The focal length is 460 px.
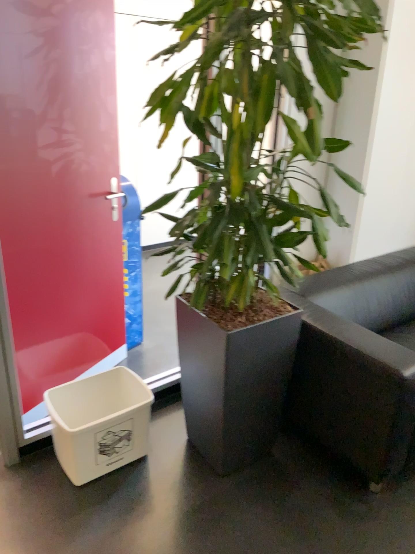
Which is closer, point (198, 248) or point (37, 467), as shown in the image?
point (198, 248)

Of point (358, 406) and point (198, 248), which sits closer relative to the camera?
point (198, 248)

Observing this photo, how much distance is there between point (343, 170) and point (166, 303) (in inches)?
63.9

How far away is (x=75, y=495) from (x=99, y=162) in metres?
1.55

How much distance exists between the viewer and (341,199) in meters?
2.56

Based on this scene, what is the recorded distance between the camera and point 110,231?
2602 mm

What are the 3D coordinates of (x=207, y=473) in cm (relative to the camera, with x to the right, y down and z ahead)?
(0, 89, 203)

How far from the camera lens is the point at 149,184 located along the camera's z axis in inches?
179

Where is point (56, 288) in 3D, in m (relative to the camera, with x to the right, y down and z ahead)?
(-0.74, 0.08, 2.27)

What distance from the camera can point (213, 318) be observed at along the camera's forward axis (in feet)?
5.93

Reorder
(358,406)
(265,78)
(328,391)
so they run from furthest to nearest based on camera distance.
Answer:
(328,391) > (358,406) > (265,78)

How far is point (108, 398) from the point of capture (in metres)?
2.20

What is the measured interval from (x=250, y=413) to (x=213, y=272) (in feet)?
2.40

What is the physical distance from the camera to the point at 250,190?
160 cm

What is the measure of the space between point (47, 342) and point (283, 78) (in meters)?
1.65

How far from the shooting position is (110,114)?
92.4 inches

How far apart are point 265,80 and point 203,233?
52cm

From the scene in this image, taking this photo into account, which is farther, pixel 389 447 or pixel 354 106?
pixel 354 106

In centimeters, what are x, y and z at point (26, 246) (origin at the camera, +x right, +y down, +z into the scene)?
(-80, -11, 204)

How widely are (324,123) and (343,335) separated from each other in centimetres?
126

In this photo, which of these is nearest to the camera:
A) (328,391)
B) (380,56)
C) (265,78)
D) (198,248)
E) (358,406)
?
(265,78)

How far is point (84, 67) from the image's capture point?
2.12 m

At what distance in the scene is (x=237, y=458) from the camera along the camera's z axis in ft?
6.69
